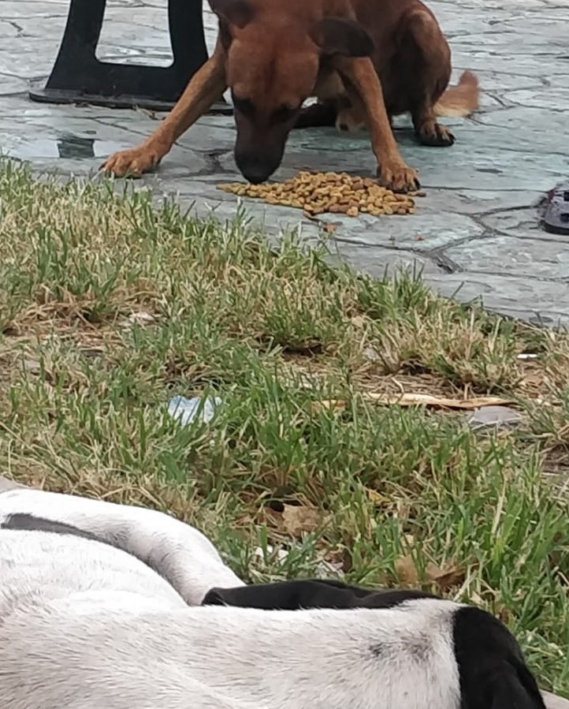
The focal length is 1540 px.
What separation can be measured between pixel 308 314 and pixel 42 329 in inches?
27.7

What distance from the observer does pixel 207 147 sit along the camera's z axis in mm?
6420

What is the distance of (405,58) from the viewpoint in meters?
6.47

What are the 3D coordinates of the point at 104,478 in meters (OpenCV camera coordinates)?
(-0.36, 0.25, 3.04)

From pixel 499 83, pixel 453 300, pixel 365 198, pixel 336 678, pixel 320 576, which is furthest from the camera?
pixel 499 83

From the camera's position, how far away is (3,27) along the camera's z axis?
28.7 ft

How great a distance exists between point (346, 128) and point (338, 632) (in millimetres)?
5108

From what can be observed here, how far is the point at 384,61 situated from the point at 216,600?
4718 millimetres

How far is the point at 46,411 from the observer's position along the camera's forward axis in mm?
3384

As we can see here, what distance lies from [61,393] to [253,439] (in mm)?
509

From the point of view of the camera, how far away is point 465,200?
5707mm

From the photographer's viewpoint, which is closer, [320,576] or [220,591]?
[220,591]

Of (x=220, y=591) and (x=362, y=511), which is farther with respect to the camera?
(x=362, y=511)

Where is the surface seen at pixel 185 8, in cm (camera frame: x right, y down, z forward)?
(-43, -152, 681)

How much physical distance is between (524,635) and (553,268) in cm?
245

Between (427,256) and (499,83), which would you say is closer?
(427,256)

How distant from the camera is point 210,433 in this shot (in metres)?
3.28

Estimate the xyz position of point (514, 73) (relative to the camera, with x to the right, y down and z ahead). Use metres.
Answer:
(1.20, -1.46, 8.09)

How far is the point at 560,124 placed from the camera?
22.9ft

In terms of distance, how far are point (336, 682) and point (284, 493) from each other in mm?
1391

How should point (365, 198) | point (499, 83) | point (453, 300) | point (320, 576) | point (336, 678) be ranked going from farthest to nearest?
point (499, 83) > point (365, 198) > point (453, 300) > point (320, 576) > point (336, 678)

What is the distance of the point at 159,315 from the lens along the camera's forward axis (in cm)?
417

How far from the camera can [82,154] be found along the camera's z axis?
6099 mm
